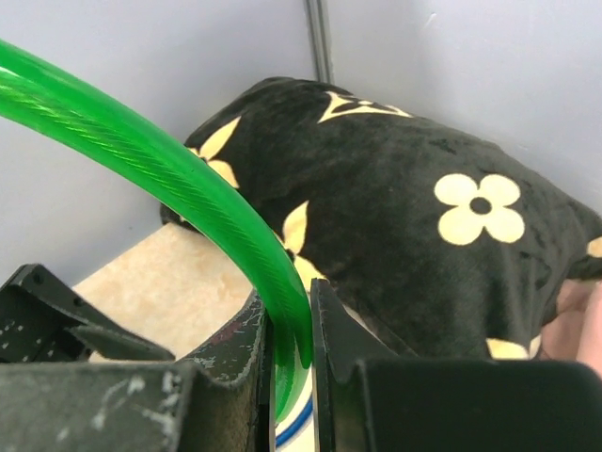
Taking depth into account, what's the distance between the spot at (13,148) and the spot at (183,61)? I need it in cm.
around 29.1 cm

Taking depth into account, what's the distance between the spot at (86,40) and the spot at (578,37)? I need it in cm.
around 65.8 cm

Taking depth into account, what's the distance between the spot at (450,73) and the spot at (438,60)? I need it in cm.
around 2.9 cm

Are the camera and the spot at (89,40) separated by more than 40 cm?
yes

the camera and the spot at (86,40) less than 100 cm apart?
yes

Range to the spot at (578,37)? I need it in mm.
around 489 mm

